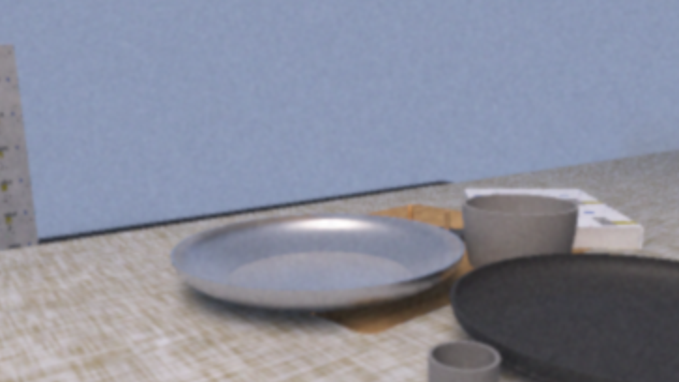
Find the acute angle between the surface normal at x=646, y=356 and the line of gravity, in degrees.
0

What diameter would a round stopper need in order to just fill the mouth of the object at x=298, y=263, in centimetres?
25

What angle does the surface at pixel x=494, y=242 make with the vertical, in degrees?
7

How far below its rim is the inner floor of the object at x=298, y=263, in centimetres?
3

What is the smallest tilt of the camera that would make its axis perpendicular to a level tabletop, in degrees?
80

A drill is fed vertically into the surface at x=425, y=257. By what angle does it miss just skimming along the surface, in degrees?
64

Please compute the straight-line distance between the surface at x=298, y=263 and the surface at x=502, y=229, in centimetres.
19

